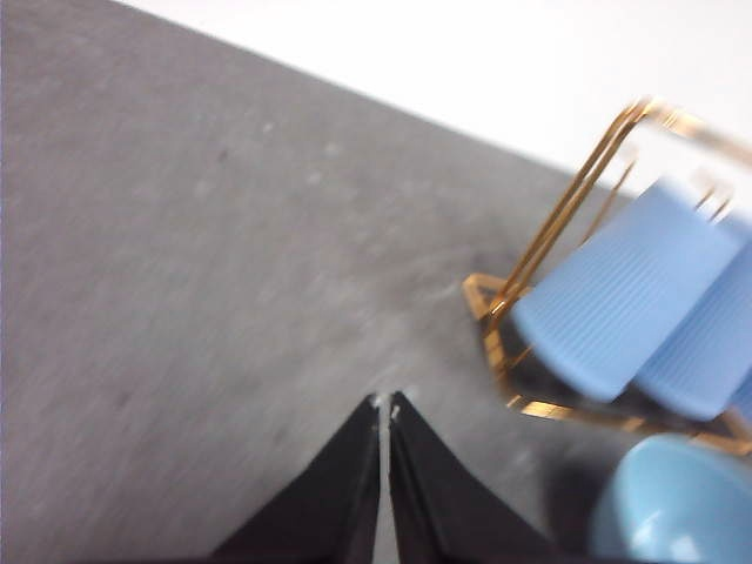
<question>If you kept only the pixel columns with index above width / 2, would the light-blue ribbed cup at <596, 317> still be visible?</question>
<answer>yes</answer>
<question>If the teal bowl at <675, 504> were slid sideways to the nearer side edge of the photo, which edge would it reach, right or left?</question>
<answer>right</answer>
